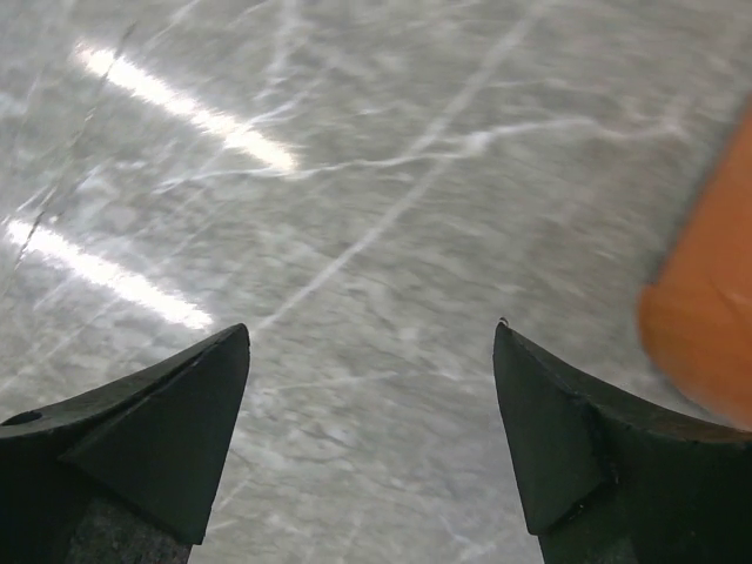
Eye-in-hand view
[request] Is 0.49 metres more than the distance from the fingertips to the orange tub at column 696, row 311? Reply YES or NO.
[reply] YES
